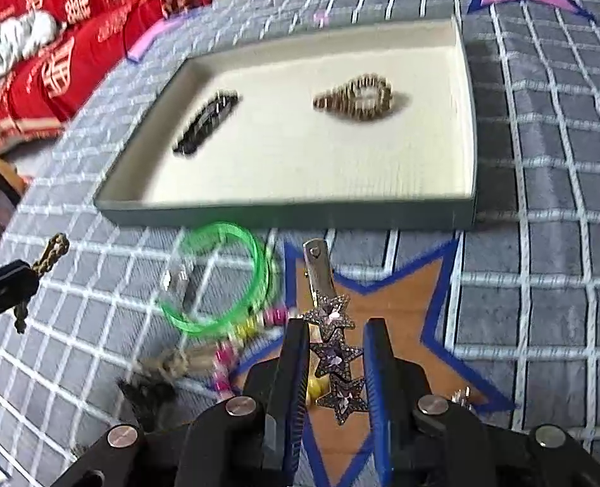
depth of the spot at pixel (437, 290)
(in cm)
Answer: roughly 20.1 cm
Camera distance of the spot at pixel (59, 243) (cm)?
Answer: roughly 21.4 cm
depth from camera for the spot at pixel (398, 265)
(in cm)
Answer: roughly 21.7 cm
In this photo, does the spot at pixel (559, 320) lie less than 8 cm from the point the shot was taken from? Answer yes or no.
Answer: no
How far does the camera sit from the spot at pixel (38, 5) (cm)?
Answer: roughly 152.8 cm
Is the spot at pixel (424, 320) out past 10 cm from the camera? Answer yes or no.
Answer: yes
